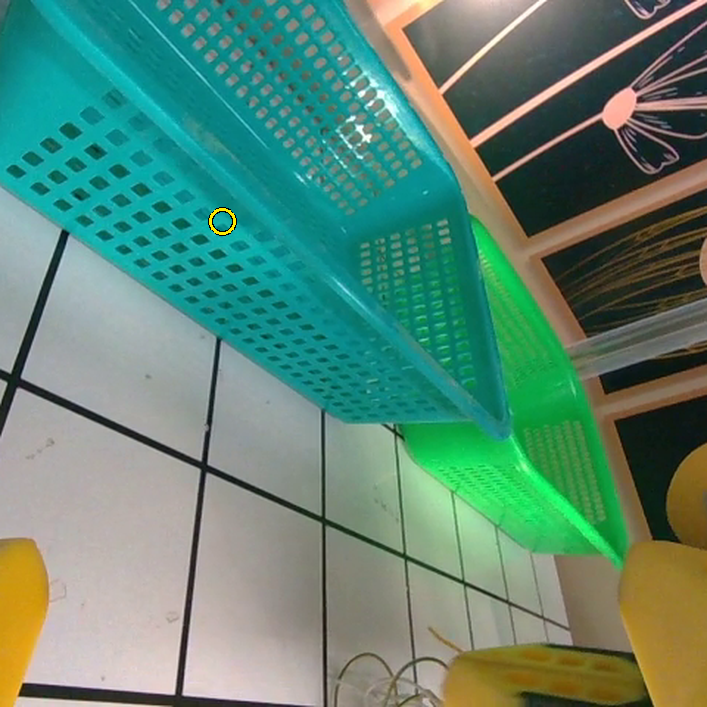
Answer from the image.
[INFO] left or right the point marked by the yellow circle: Left.
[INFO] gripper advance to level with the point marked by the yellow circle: 16.0 cm.
